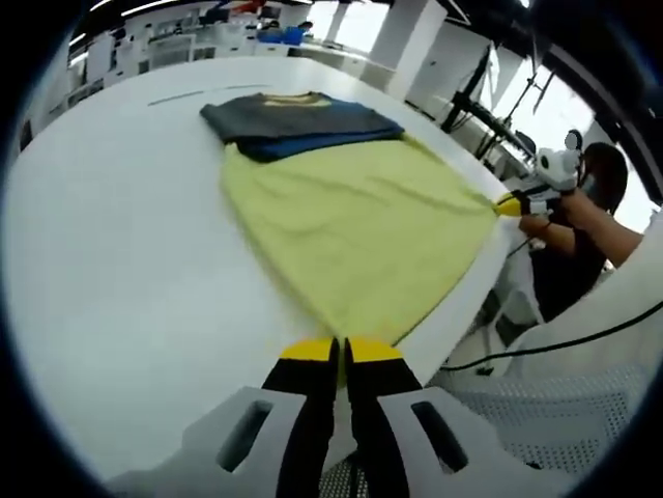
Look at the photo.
What distance separates the spot at <294, 139> from the yellow garment seen at <352, 223> (cm)? 14.4 cm
Is it more than 9 cm from the camera to the yellow garment seen at <352, 223>? Write 1 for yes and 0 for no. 1
From the camera's point of view, which is nearer: the spot at <416, 183> or the spot at <404, 93>? The spot at <416, 183>
Find the distance between the spot at <191, 161> and the camera. Measure in cm. 18.5 cm
Nearer to camera: the spot at <382, 120>, or the spot at <189, 264>? The spot at <189, 264>
